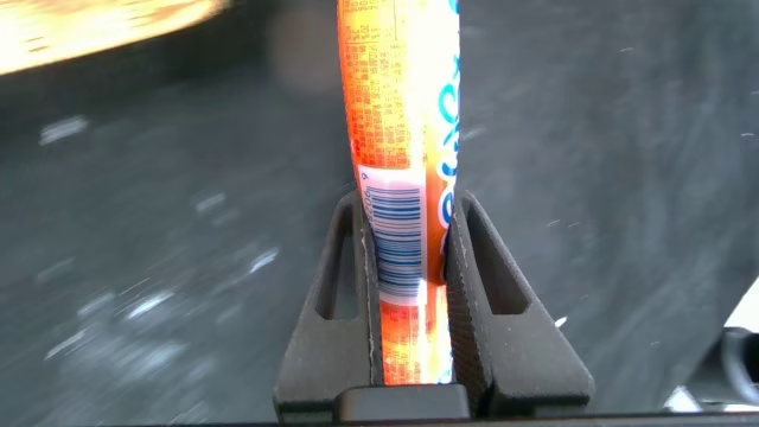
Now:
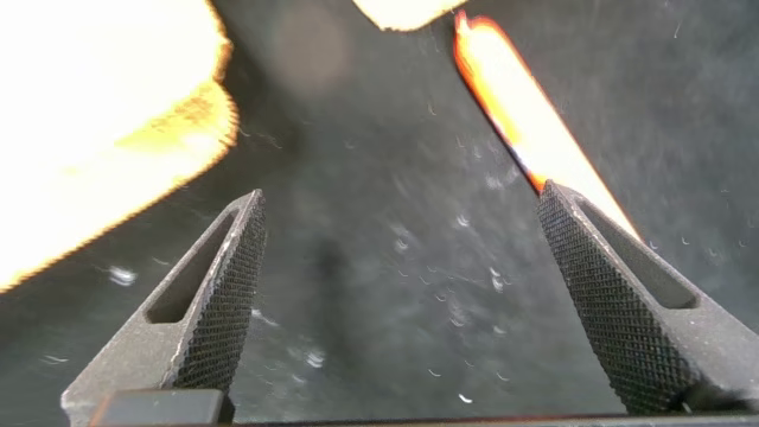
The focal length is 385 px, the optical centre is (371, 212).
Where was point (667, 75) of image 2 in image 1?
[607, 84]
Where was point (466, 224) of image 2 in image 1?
hidden
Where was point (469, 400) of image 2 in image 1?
hidden
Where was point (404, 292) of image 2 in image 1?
hidden
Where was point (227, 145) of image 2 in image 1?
[212, 9]
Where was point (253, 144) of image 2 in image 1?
[241, 18]
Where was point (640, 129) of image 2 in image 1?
[575, 124]
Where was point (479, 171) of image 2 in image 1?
hidden
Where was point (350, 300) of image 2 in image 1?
[307, 210]
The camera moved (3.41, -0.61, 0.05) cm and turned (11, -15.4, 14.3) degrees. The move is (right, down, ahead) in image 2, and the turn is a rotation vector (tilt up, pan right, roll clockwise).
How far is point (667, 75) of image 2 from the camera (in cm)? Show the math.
Same point in image 1: (607, 84)
Lens distortion: small
With the camera's turn undone = (607, 84) rotated by (-11, 15.4, -14.3) degrees = (717, 68)
Shift in x = 717 - 667 = 50 px
Pixels from centre = 717 - 371 = 346 px
Depth = (focal length * move right - pixels from centre * move ahead) / shift = (385 * 3.41 - 346 * 0.05) / 50 = (1312.85 - 17.3) / 50 = 1295.55 / 50 = 25.9 cm
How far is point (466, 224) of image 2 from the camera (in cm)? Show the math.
Same point in image 1: hidden, so can't triangulate
Depth ~ 20.6 cm
